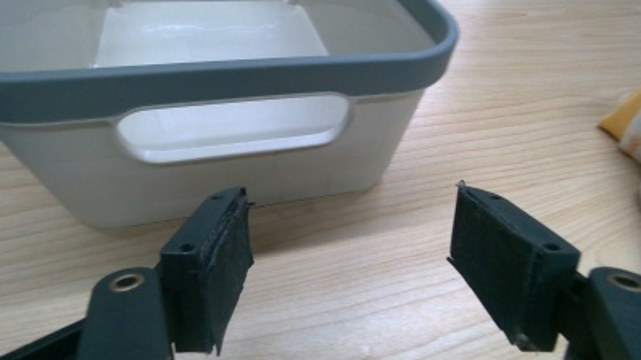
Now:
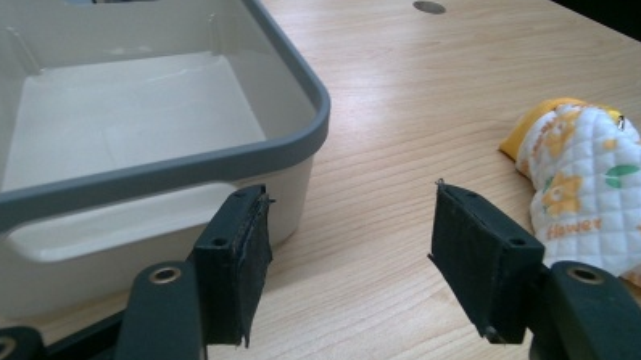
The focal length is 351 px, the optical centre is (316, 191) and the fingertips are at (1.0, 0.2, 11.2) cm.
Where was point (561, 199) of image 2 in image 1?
out of view
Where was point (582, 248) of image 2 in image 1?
out of view
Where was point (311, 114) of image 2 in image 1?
[427, 42]
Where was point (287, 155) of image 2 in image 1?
[410, 75]
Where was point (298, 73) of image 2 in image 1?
[408, 0]
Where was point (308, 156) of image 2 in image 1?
[425, 86]
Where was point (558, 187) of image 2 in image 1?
out of view
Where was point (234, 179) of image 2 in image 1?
[350, 94]
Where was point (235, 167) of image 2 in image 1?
[351, 80]
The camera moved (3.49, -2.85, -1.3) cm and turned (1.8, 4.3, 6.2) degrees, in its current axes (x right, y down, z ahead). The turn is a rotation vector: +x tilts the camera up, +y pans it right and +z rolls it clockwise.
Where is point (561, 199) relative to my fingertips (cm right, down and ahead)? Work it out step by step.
Same point in image 1: out of view, so can't triangulate
Estimated depth ≈ 21.8 cm
Right of the camera ≈ 15.4 cm
Down from the camera ≈ 0.5 cm
Offset = (right, down, depth) - fingertips = (15.4, 0.5, 21.8) - (1.0, 0.2, 11.2) = (14.4, 0.3, 10.6) cm
Between the fingers? no
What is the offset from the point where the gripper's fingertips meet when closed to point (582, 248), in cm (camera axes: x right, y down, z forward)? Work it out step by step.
Same point in image 1: out of view, so can't triangulate
Estimated depth ≈ 20.2 cm
Right of the camera ≈ 15.5 cm
Down from the camera ≈ 3.3 cm
Offset = (right, down, depth) - fingertips = (15.5, 3.3, 20.2) - (1.0, 0.2, 11.2) = (14.5, 3.1, 9.0) cm
Between the fingers? no
